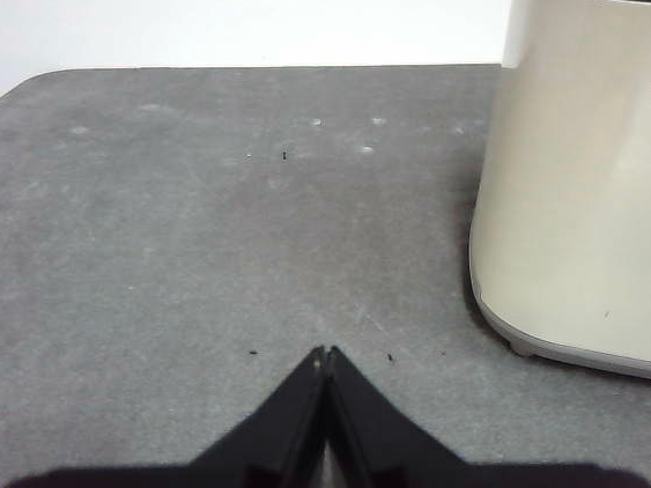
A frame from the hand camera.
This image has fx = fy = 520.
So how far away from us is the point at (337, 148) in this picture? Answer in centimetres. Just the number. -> 48.4
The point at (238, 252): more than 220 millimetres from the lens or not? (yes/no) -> yes
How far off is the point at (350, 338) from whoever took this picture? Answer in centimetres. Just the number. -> 28.2
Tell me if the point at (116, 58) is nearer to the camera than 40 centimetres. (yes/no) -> no
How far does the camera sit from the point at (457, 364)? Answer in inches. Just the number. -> 10.5
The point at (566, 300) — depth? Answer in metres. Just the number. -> 0.230
